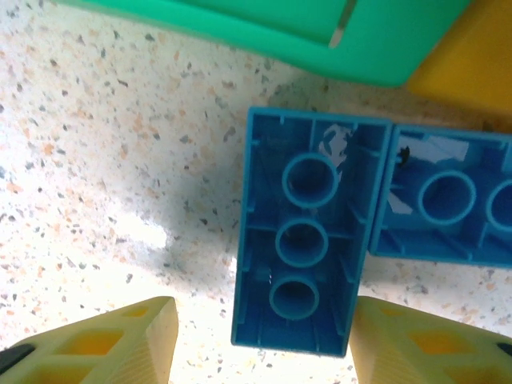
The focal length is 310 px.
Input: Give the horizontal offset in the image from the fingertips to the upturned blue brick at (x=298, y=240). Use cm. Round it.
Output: Right 1 centimeter
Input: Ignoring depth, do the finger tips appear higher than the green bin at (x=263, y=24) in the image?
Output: No
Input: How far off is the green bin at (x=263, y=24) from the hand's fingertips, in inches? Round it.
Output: 3 inches
